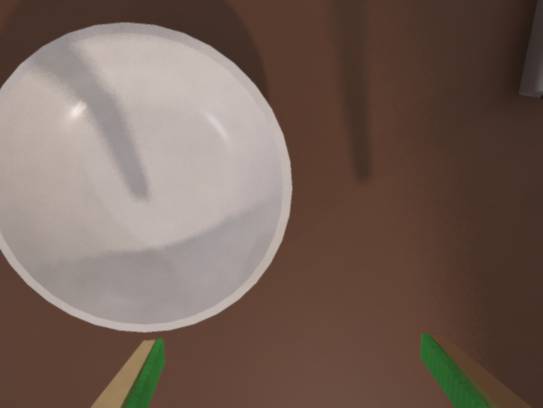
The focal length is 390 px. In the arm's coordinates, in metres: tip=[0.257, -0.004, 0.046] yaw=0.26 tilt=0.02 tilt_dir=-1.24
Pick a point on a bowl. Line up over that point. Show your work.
Bowl: at (134, 176)
Where the gripper would land: (282, 285)
Offset right in the image ~ -0.057 m
Offset up in the image ~ 0.048 m
Image right, in the arm's axes = (cos(yaw), sin(yaw)) = (cos(0.26), sin(0.26)) = (0.966, 0.257)
Image up, in the arm's axes = (-sin(yaw), cos(yaw)) = (-0.257, 0.966)
Move = offset right * image right + offset up * image up = -0.057 * (0.966, 0.257) + 0.048 * (-0.257, 0.966) = (-0.067, 0.032) m
New position = tip + move = (0.257, -0.004) + (-0.067, 0.032) = (0.190, 0.028) m
Length of the move = sqrt((-0.067)**2 + 0.032**2) = 0.074 m
Lined up already (within 0.02 m)? 0.074 >= 0.02, so no
